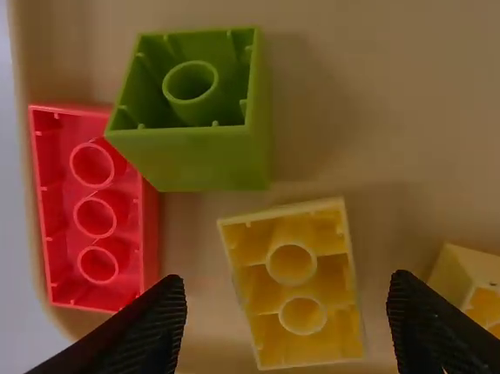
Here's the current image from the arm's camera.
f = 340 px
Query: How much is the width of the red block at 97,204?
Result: ~35 millimeters.
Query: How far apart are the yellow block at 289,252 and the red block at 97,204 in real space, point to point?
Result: ~62 millimeters.
